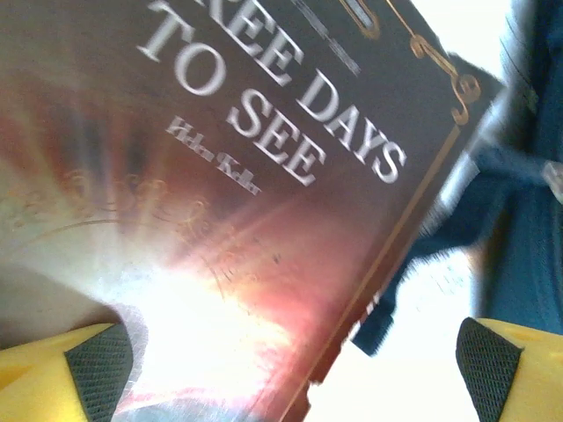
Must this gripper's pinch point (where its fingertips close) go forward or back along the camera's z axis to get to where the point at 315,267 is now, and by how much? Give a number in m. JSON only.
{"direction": "forward", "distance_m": 0.026}

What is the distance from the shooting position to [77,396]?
2.97 inches

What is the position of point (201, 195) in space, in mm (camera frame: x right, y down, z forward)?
(-24, -5, 98)

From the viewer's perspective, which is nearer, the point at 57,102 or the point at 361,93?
the point at 57,102

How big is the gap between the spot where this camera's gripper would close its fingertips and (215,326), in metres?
0.03

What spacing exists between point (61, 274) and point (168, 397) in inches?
1.99

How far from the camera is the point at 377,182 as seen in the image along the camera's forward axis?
0.406 ft

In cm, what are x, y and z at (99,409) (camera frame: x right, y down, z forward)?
(-4.6, 4.9, 8.3)

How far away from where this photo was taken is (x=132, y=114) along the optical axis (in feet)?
0.28

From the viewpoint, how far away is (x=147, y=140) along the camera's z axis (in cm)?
8.9

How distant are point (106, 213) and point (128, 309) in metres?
0.03

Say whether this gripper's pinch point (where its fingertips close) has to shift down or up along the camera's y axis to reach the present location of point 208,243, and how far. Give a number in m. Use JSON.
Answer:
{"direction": "up", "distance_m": 0.025}

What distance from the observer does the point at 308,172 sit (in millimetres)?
111

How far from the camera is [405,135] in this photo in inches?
4.95

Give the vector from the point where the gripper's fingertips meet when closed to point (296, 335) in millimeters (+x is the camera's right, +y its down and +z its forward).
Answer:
(2, 10, 29)

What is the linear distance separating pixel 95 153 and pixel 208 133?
2.9 cm

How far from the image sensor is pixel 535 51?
181 millimetres

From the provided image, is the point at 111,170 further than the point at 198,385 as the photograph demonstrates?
No

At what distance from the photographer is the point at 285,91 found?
0.337 ft

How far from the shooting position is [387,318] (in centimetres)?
16.6

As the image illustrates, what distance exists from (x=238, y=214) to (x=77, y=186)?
0.04 metres

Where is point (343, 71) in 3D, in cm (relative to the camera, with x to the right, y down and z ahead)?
(1.9, -4.5, 11.0)

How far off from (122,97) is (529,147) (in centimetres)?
20.5

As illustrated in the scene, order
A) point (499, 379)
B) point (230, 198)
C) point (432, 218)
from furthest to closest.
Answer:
point (432, 218) → point (230, 198) → point (499, 379)

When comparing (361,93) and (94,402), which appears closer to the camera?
(94,402)

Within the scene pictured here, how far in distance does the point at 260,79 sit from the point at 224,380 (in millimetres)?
96

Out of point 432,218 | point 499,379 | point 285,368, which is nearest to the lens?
point 499,379
